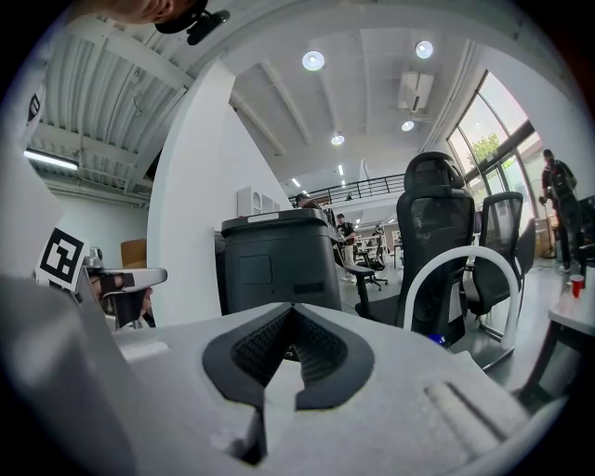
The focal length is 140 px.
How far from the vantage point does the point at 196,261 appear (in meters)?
0.48

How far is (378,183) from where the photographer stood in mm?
4734

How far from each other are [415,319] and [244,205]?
207.6 centimetres

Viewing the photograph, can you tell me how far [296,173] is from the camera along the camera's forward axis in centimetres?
583.9

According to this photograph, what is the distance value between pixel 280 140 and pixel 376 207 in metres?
4.49

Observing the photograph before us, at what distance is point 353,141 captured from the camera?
4.49 meters

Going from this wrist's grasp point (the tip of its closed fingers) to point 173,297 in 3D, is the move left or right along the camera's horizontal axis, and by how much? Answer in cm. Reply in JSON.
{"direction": "left", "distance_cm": 40.7}

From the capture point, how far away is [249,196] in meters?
1.92

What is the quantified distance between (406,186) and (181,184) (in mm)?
865

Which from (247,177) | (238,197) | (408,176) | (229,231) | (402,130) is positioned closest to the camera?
(408,176)

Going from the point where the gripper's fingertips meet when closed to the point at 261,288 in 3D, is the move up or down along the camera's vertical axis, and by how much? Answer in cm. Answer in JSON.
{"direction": "down", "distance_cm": 17.0}

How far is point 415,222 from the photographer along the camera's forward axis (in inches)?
14.66

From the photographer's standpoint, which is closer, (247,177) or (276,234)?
(276,234)

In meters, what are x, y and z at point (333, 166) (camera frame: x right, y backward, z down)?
(1.583, -5.270, -2.791)

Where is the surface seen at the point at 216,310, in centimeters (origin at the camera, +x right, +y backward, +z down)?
(-33.8, -52.0, 32.7)

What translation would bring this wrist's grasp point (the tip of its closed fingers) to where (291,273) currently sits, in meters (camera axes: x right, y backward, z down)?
(-0.005, -0.445, 0.101)

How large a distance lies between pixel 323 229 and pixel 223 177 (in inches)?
74.93

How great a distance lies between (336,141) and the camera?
435.8cm

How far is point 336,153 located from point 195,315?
19.946 feet

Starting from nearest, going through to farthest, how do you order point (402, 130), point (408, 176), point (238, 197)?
point (408, 176)
point (238, 197)
point (402, 130)

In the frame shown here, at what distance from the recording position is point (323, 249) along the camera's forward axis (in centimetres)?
57.6

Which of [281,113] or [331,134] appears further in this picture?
[331,134]

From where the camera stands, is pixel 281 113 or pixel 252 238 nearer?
pixel 252 238

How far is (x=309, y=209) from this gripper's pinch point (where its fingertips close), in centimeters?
46.2

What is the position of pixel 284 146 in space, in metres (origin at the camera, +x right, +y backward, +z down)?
(-0.388, -5.261, -3.703)

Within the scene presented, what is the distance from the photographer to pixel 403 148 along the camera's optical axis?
4013 mm

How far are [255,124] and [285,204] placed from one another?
3.27 m
